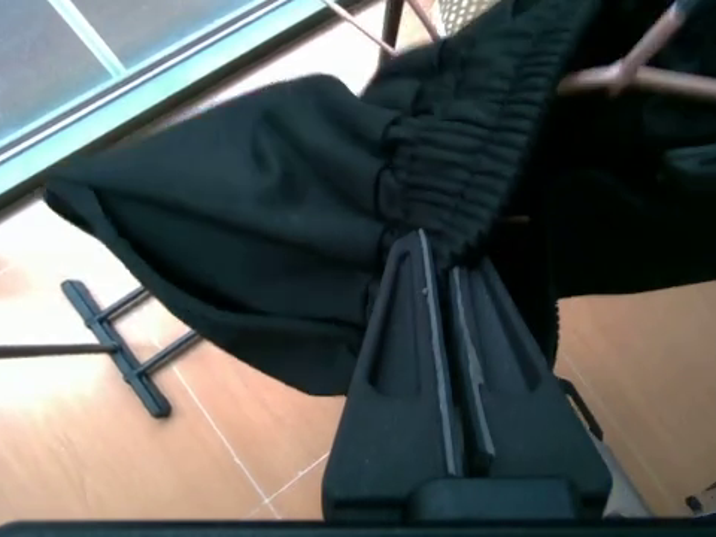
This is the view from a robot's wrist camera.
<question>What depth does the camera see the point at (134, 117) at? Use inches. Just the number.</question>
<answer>49.8</answer>
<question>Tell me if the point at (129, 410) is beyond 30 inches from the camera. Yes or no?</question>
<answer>yes</answer>
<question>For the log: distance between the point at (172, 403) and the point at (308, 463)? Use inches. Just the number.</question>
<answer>13.9</answer>
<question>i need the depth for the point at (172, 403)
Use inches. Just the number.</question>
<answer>47.2</answer>
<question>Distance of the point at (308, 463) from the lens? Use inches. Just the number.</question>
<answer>46.6</answer>
